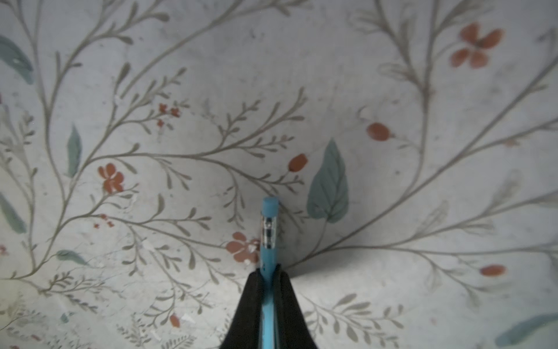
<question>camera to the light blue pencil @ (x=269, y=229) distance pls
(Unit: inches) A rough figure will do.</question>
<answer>3 in</answer>
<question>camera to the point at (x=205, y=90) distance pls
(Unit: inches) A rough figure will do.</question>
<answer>3 in</answer>
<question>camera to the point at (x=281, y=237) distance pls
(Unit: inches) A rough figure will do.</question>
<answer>4 in</answer>
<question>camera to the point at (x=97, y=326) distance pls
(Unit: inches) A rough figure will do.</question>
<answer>6 in</answer>
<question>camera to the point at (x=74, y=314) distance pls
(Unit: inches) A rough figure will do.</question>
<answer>6 in</answer>
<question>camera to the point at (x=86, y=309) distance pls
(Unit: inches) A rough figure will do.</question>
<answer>6 in</answer>
